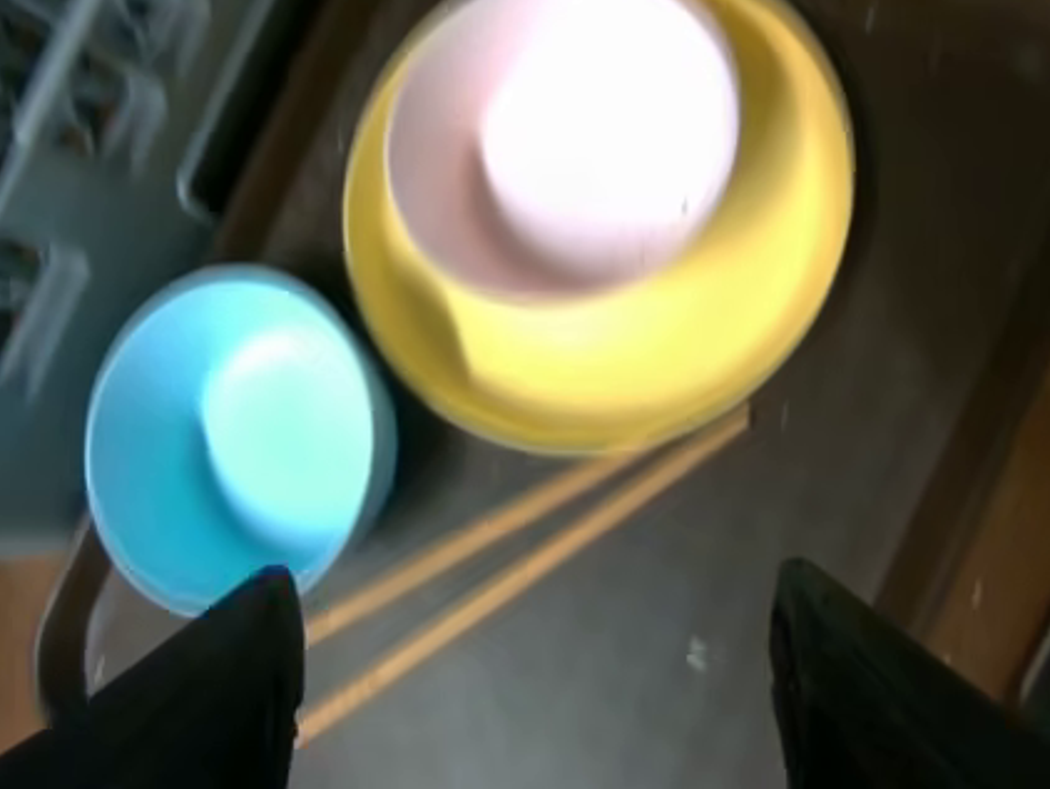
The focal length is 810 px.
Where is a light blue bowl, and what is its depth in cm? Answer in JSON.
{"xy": [230, 431], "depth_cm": 33.7}
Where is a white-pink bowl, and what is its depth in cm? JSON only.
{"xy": [588, 130], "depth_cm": 30.7}
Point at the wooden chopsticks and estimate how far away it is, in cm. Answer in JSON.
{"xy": [528, 571], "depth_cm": 29.6}
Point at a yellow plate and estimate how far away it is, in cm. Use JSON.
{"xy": [730, 319], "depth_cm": 28.3}
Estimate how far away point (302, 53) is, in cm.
34.9
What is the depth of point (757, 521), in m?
0.277
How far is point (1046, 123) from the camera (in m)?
0.268
